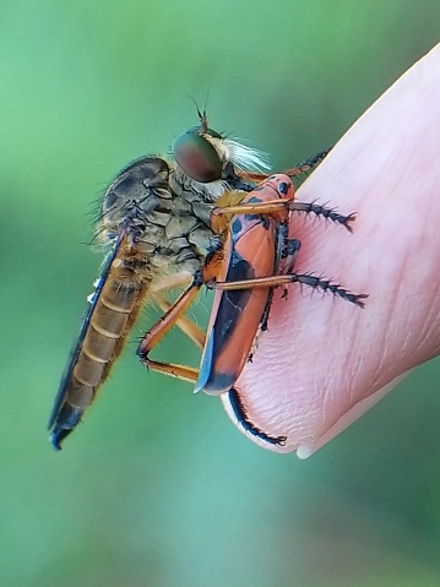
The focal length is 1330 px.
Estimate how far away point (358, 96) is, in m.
0.090
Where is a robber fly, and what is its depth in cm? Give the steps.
Position in the image: (179, 256)
Edge pixels: (52, 440), (257, 153)
Span in pixels = sqrt((257 - 52)^2 + (440 - 153)^2) = 353 px
Real span: about 1.9 cm
Distance = focal length * real span / span in pixels = 1330 * 1.9 / 353 = 7.2 cm
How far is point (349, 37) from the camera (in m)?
0.090
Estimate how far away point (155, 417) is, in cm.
9.0
